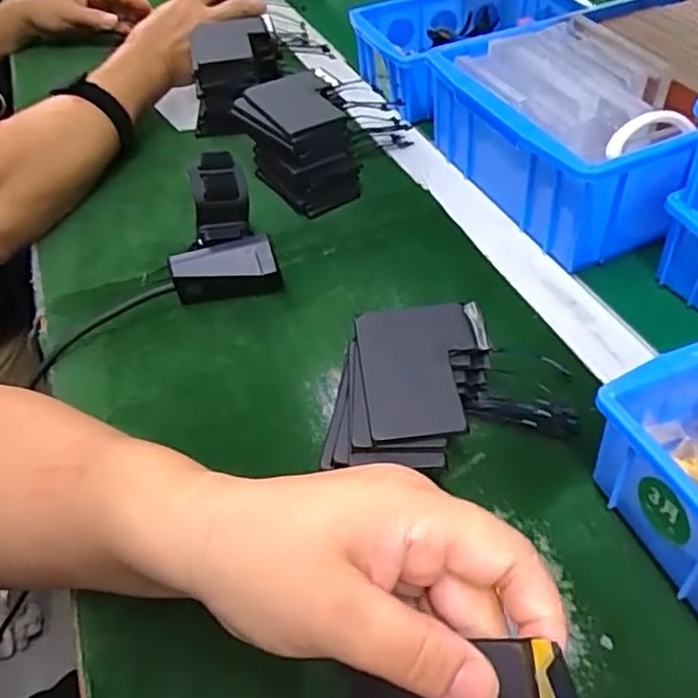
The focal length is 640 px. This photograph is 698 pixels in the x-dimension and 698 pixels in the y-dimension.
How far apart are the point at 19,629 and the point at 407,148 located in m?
0.95

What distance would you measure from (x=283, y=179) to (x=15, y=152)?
200mm

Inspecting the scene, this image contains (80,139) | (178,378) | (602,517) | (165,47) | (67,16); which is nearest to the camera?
(602,517)

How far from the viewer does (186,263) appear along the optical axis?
416 mm

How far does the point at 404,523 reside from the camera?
19.0cm

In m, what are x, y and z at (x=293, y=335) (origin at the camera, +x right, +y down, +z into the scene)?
(-0.035, -0.009, 0.409)

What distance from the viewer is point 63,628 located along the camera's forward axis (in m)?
1.07

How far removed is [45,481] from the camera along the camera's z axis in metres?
0.25

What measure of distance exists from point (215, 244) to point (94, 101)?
0.23m

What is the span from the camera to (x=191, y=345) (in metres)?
0.41

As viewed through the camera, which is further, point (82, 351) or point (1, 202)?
point (1, 202)

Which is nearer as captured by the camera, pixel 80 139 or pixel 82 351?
pixel 82 351

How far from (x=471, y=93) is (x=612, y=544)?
0.30 metres

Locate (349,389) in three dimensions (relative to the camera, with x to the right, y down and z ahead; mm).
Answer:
(0, 22, 359)

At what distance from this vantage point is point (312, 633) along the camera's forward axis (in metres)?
0.18

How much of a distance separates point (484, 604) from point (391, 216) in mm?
342

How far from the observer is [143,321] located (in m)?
0.42

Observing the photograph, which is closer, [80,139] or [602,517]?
[602,517]

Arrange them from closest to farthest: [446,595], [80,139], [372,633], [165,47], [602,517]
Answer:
[372,633] → [446,595] → [602,517] → [80,139] → [165,47]

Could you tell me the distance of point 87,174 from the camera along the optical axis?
529 mm

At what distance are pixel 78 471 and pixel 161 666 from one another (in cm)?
9.8

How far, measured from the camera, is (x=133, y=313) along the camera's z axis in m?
0.42

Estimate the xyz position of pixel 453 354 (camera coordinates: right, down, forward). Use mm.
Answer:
(55, 3, 340)
